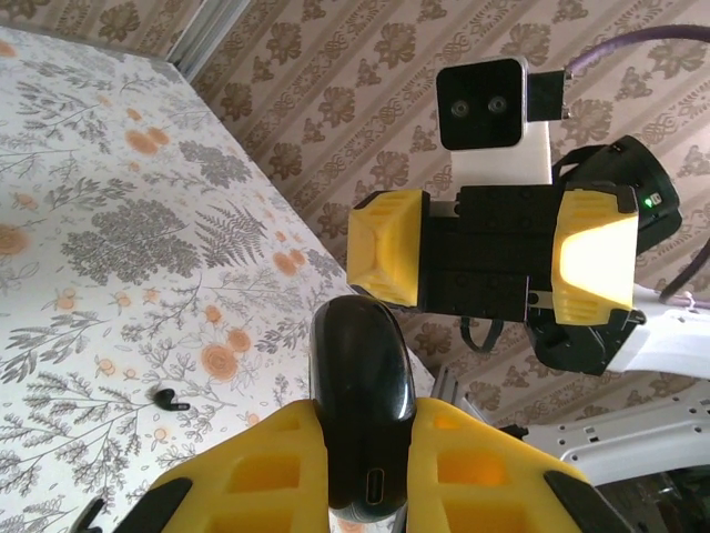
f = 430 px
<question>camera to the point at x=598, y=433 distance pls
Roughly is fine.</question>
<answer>42 centimetres</answer>
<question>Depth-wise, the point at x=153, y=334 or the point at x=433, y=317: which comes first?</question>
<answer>The point at x=153, y=334</answer>
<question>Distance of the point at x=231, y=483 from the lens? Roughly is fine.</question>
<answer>7 centimetres</answer>
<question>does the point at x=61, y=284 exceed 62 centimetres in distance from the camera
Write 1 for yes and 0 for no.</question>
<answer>0</answer>
